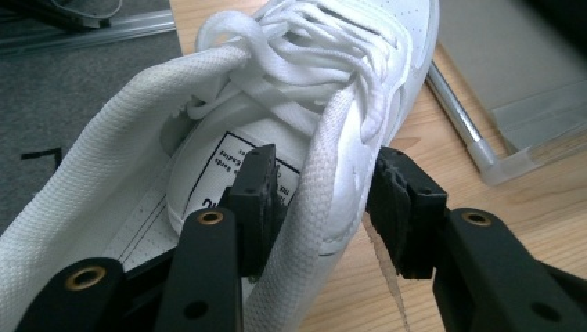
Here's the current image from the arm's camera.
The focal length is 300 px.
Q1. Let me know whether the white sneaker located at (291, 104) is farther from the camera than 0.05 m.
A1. yes

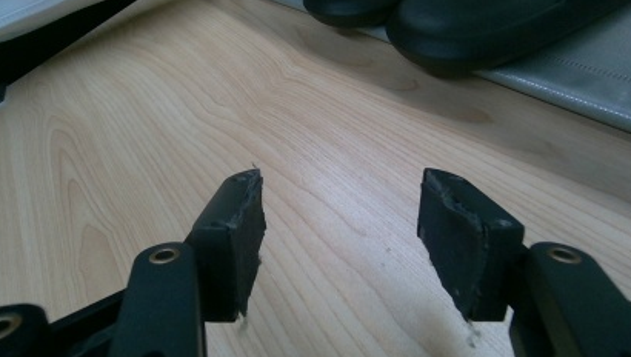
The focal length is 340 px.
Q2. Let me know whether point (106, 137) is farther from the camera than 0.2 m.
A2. yes

